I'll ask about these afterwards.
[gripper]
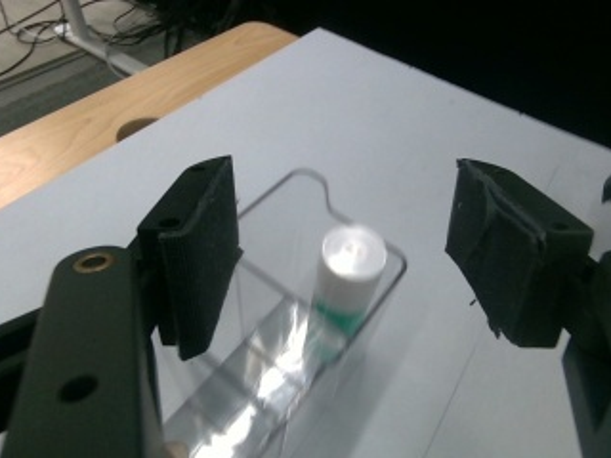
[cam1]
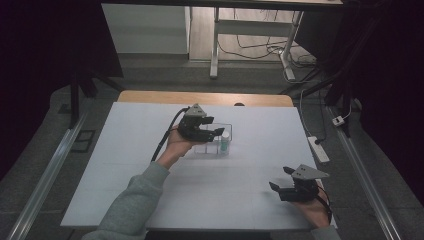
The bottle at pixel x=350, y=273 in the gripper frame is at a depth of 7 in.
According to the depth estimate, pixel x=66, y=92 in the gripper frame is 56 in from the camera.
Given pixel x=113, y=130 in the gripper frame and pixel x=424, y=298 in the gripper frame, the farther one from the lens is pixel x=113, y=130 in the gripper frame.
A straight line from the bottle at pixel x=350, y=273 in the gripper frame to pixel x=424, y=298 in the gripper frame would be 4 in long.
